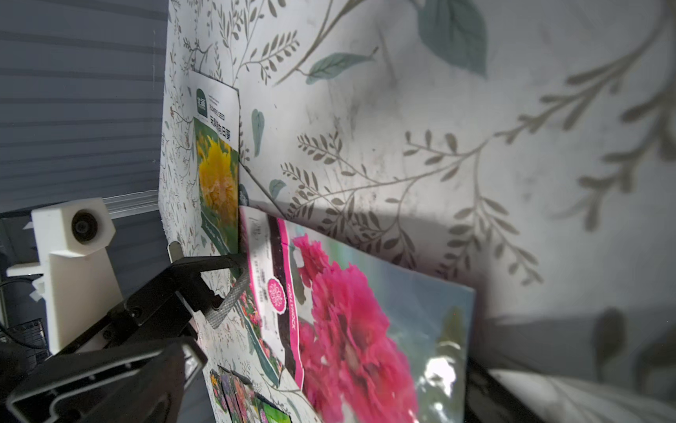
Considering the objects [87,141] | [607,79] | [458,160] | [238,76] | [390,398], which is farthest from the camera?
[87,141]

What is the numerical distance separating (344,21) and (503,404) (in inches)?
4.89

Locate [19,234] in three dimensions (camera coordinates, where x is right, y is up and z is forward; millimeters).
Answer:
(-192, -13, 142)

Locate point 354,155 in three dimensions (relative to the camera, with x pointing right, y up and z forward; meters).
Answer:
(0.006, 0.022, 0.110)

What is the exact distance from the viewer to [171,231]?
23.11 inches

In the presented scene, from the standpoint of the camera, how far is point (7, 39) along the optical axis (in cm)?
26.8

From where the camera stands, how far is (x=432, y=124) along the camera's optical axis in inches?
3.30

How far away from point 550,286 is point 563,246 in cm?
1.0

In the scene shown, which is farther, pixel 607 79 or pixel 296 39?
pixel 296 39

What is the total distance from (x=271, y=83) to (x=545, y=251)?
0.140 metres

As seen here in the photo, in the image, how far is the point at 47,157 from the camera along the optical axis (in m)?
0.450

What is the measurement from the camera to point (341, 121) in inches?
4.39

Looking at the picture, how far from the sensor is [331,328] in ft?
0.457

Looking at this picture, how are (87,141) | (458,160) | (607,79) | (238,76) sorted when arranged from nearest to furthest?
(607,79), (458,160), (238,76), (87,141)

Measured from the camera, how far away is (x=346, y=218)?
0.122 meters

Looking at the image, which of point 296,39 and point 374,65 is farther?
point 296,39

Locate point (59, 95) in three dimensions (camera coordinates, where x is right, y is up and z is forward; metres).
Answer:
(-0.413, 0.161, 0.354)

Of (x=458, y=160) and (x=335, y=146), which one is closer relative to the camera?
(x=458, y=160)

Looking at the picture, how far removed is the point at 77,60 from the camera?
1.063 feet

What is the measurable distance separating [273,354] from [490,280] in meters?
0.204

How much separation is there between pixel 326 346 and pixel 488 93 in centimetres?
13.2

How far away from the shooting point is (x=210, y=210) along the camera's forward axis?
291 millimetres

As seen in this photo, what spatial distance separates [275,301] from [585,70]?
0.189 metres
